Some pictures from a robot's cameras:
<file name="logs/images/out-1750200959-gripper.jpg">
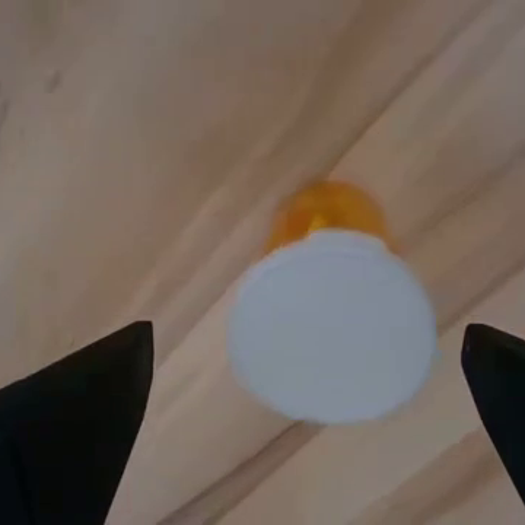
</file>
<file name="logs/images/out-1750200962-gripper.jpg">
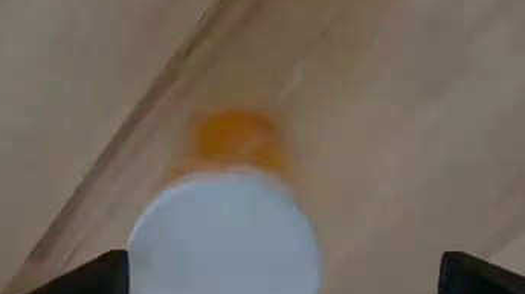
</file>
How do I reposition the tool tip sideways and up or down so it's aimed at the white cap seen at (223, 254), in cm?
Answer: 1.6 cm left, then 0.2 cm up
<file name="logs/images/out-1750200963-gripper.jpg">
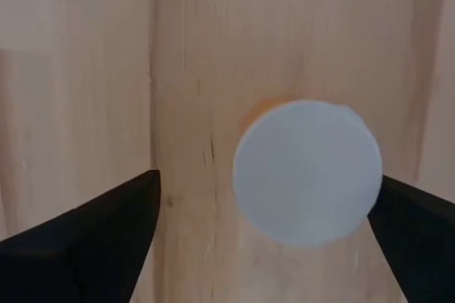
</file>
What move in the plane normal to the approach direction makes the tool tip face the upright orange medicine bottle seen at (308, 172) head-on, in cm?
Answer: 1.1 cm right, then 1.2 cm up
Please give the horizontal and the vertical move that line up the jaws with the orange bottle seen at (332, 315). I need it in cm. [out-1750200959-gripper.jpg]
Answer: 0.2 cm right, then 1.2 cm up
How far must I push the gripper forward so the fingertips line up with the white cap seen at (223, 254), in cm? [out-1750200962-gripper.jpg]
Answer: 0.6 cm
